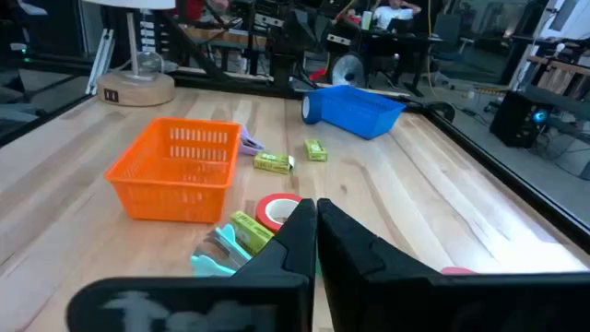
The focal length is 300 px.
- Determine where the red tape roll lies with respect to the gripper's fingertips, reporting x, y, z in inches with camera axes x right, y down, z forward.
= (-1.2, 1.1, 8.4)
